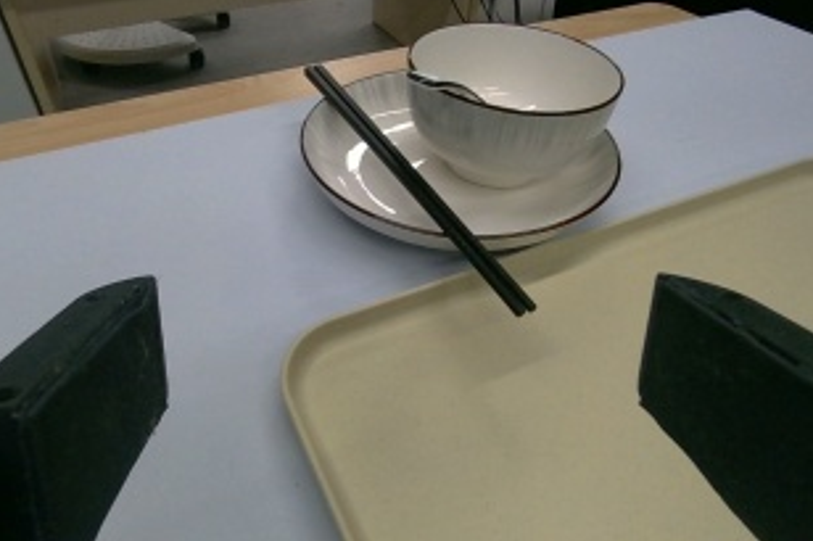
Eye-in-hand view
As the frame is displayed, does the bowl at column 542, row 77 sit down or up from the plate at column 516, row 217?
A. down
B. up
B. up
Does the bowl at column 542, row 77 span more than 2 inches in width?
A. Yes
B. No
A. Yes
Looking at the picture, is the chopstick at column 489, row 267 down or up from the bowl at column 542, row 77? Just say which.
A. up
B. down
B. down
